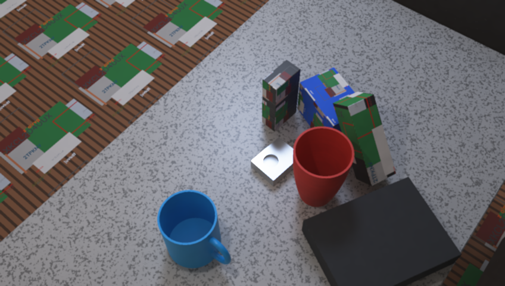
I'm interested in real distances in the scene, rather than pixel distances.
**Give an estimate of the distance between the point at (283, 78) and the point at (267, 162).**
approx. 0.150m

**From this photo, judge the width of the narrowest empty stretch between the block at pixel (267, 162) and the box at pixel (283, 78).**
approx. 0.025m

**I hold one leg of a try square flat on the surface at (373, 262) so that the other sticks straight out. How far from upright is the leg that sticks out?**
approx. 0°

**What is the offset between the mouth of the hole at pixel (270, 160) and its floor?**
approx. 0.009m

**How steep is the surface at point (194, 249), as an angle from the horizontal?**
approx. 90°

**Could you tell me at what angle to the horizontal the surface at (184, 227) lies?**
approx. 0°

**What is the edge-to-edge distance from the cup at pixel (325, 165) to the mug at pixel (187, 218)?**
approx. 0.133m

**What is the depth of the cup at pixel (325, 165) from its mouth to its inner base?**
approx. 0.124m

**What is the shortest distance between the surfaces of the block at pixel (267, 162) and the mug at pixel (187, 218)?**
approx. 0.120m

